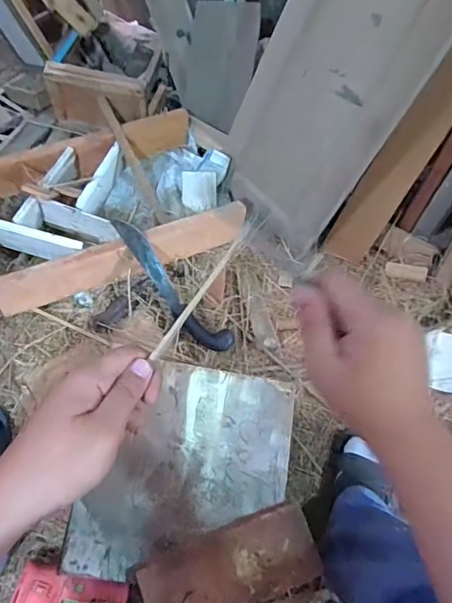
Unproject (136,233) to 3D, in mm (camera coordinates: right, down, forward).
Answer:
(-196, -146, 965)

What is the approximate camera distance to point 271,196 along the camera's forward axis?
3.674ft

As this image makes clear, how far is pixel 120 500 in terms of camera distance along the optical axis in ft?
2.129

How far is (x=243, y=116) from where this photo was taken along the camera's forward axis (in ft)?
3.675

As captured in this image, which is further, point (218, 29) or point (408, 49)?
point (218, 29)

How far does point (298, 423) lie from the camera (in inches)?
36.74

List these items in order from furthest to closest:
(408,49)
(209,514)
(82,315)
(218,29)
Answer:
(218,29) → (82,315) → (408,49) → (209,514)

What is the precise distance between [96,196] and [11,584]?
2.595ft

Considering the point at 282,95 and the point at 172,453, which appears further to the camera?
the point at 282,95

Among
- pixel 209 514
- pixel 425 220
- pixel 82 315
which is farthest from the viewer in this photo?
pixel 425 220

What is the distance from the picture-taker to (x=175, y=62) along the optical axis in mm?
1296

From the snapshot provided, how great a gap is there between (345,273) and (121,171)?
626 mm

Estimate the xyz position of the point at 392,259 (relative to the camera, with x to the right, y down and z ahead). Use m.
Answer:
(0.373, -0.097, 1.114)

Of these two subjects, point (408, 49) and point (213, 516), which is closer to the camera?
point (213, 516)

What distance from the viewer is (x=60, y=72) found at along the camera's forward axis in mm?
1156

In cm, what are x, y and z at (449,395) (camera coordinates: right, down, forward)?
(43.6, 18.6, 98.0)

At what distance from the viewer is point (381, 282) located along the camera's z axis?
110.2 cm

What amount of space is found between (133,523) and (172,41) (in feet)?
3.997

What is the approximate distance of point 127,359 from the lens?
32.8cm

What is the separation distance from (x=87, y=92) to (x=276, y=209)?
0.622 m

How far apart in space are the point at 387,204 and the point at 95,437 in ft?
3.104

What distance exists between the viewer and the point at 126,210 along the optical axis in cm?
115.3

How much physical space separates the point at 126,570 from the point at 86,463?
0.449m
